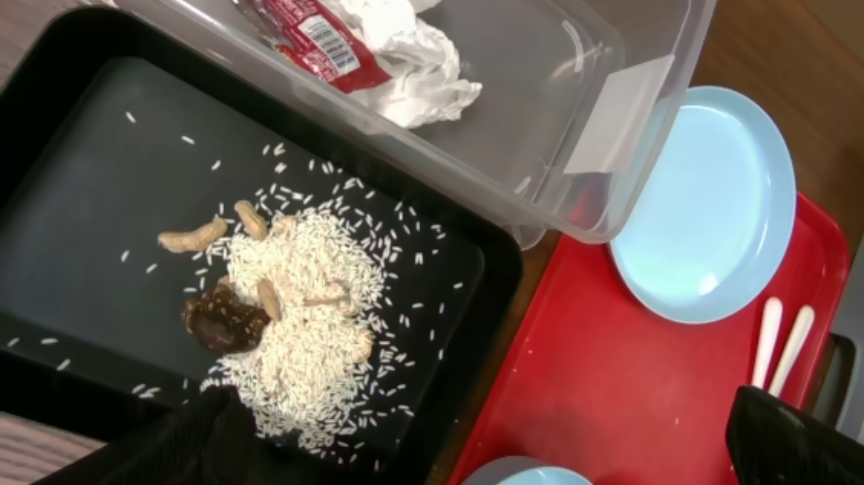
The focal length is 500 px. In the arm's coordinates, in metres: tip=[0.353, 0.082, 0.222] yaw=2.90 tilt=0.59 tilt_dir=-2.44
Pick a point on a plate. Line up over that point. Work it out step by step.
Plate: pixel (699, 244)
Spot straight below the gripper: (353, 293)
Gap right in the image ≈ 0.278 m
Gap up in the image ≈ 0.033 m
Image right, in the arm's axes = (cos(yaw), sin(yaw)) = (cos(2.90), sin(2.90)) = (-0.971, 0.239)
Image up, in the arm's axes = (-sin(yaw), cos(yaw)) = (-0.239, -0.971)
Move = gap right · image right + gap up · image up = 0.278 · (-0.971, 0.239) + 0.033 · (-0.239, -0.971) = (-0.278, 0.034) m
Target = tip + move = (0.353, 0.082) + (-0.278, 0.034) = (0.075, 0.116) m
Length of the move = √((-0.278)² + 0.034²) = 0.280 m
Lined up before moving (within 0.02 m)? 0.280 ≥ 0.02, so no
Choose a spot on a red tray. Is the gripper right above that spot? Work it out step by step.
Red tray: pixel (610, 397)
Spot straight below the gripper: (353, 293)
Gap right in the image ≈ 0.196 m
Gap up in the image ≈ -0.087 m
Image right, in the arm's axes = (cos(yaw), sin(yaw)) = (cos(2.90), sin(2.90)) = (-0.971, 0.239)
Image up, in the arm's axes = (-sin(yaw), cos(yaw)) = (-0.239, -0.971)
Move = gap right · image right + gap up · image up = 0.196 · (-0.971, 0.239) + (-0.087) · (-0.239, -0.971) = (-0.170, 0.131) m
Target = tip + move = (0.353, 0.082) + (-0.170, 0.131) = (0.183, 0.213) m
Length of the move = √((-0.170)² + 0.131²) = 0.215 m
Lined up (within 0.02 m)? 0.215 ≥ 0.02, so no
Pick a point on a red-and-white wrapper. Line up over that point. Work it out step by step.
Red-and-white wrapper: pixel (311, 37)
Spot straight below the gripper: (353, 293)
Gap right in the image ≈ -0.029 m
Gap up in the image ≈ 0.134 m
Image right, in the arm's axes = (cos(yaw), sin(yaw)) = (cos(2.90), sin(2.90)) = (-0.971, 0.239)
Image up, in the arm's axes = (-sin(yaw), cos(yaw)) = (-0.239, -0.971)
Move = gap right · image right + gap up · image up = -0.029 · (-0.971, 0.239) + 0.134 · (-0.239, -0.971) = (-0.004, -0.137) m
Target = tip + move = (0.353, 0.082) + (-0.004, -0.137) = (0.349, -0.055) m
Length of the move = √((-0.004)² + (-0.137)²) = 0.137 m
Lined up before moving (within 0.02 m)? 0.137 ≥ 0.02, so no
